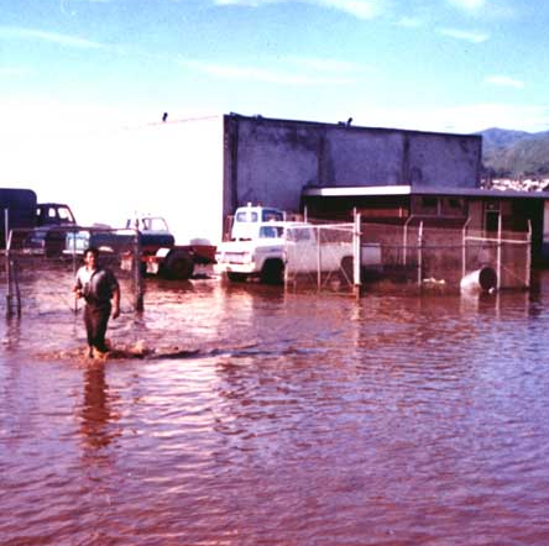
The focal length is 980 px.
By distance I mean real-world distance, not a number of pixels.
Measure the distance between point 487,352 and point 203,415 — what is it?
241 inches

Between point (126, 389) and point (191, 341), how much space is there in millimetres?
4206

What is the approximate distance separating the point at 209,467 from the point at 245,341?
7623 millimetres

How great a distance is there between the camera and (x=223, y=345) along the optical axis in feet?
49.1

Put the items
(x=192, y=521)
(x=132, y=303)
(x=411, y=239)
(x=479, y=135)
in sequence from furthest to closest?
1. (x=479, y=135)
2. (x=411, y=239)
3. (x=132, y=303)
4. (x=192, y=521)

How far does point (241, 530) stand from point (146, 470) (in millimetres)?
1620

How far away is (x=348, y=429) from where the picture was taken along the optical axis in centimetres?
930

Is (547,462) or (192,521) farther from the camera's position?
(547,462)

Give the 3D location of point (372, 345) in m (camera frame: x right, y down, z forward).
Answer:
(1.52, 1.12, 15.23)

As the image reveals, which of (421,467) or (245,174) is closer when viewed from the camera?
(421,467)

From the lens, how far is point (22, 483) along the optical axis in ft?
23.7

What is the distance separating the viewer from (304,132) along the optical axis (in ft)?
129

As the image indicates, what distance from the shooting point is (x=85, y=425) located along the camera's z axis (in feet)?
30.4

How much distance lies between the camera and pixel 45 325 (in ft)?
56.3

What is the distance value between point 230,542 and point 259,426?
3.29 meters

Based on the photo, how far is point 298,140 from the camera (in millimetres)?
39210

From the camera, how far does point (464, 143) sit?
150 feet

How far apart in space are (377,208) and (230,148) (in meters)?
6.00

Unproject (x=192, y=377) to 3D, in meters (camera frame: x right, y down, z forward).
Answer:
(-1.02, 1.29, 12.05)

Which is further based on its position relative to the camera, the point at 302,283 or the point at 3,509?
the point at 302,283

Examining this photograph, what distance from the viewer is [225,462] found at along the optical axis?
26.2 ft

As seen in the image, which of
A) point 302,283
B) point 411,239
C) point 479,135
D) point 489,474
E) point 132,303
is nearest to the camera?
point 489,474

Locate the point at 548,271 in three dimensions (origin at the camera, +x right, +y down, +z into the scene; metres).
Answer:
(9.95, -0.06, 35.93)
